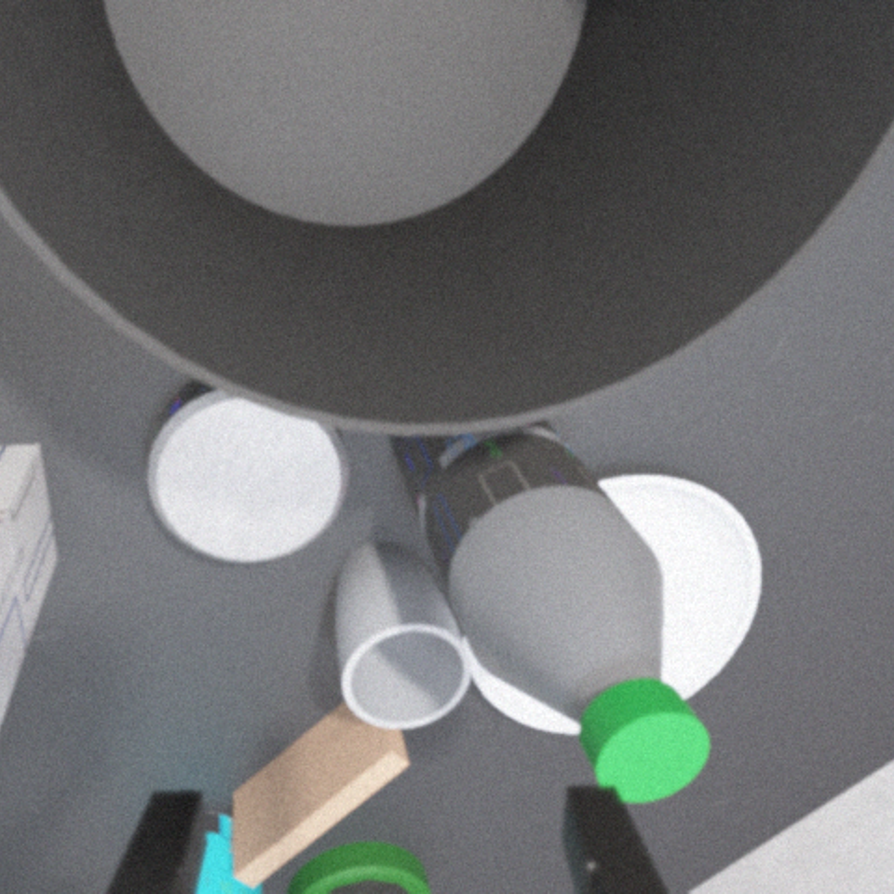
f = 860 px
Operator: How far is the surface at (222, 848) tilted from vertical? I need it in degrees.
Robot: 0
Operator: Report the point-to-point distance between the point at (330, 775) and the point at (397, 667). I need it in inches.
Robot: 2.9
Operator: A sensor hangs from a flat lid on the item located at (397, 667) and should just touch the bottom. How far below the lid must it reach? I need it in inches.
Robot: 2.9
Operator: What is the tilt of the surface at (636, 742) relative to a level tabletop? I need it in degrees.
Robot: 0
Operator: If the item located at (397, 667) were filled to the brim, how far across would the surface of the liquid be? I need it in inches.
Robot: 2.0
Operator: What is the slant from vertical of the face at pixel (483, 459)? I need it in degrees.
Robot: 0
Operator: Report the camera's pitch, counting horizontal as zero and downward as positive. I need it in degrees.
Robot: 61
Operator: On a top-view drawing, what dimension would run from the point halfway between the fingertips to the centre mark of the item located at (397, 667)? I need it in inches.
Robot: 5.8
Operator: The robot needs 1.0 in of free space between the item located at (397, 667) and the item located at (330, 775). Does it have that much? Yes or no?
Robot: Yes
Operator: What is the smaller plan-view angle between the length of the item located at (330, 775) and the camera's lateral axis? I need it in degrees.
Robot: 40
